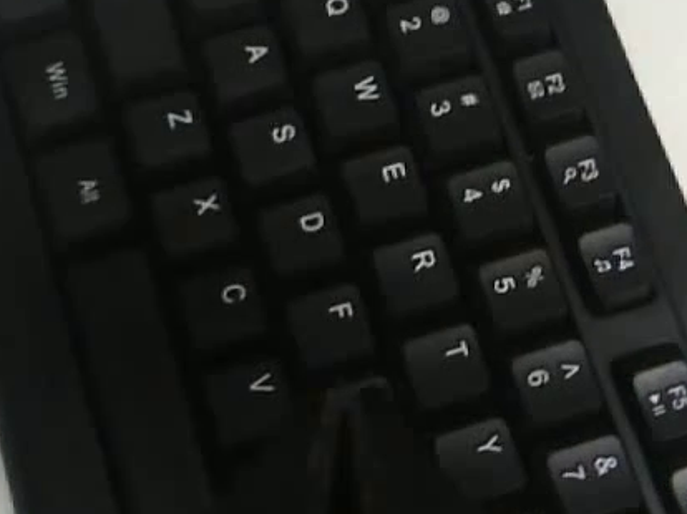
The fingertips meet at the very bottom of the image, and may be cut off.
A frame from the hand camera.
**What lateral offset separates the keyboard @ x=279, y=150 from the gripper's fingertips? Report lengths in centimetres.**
left by 1.1 cm

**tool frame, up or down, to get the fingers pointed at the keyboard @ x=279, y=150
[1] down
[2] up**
[2]

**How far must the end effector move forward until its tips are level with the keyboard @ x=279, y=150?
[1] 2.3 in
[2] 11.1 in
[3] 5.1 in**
[1]

